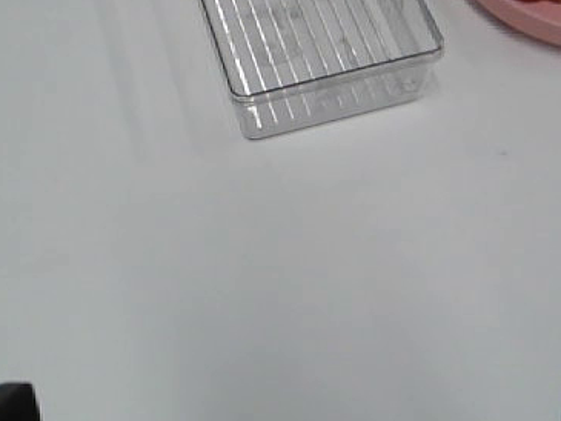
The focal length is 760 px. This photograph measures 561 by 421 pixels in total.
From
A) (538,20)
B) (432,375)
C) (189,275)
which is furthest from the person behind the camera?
(538,20)

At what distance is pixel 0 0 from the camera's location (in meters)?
0.537

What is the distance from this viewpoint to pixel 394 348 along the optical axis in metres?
0.408

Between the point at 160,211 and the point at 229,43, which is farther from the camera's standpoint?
the point at 229,43

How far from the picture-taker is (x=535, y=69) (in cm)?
50.2

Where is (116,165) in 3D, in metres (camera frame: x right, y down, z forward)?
(-0.101, -0.028, 0.471)

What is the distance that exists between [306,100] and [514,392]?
20.4cm

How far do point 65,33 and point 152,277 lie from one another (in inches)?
7.72

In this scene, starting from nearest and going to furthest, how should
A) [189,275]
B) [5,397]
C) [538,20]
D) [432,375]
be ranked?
1. [5,397]
2. [432,375]
3. [189,275]
4. [538,20]

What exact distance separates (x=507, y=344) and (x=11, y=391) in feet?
1.119

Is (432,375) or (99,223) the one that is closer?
(432,375)

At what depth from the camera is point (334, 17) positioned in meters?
0.527

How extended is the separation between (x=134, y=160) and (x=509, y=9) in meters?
0.262

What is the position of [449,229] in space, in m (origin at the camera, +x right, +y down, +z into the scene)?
(0.100, 0.011, 0.444)

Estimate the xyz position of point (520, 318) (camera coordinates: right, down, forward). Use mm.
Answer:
(133, 60, 416)

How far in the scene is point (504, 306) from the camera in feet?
1.376

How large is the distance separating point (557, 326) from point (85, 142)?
0.301 metres

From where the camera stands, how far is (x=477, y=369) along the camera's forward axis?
401 millimetres

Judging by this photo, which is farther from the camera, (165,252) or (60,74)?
(60,74)

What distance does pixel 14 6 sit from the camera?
0.535 metres

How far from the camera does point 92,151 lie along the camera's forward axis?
18.74 inches

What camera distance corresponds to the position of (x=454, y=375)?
0.400 metres

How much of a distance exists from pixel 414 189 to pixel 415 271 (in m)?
0.055
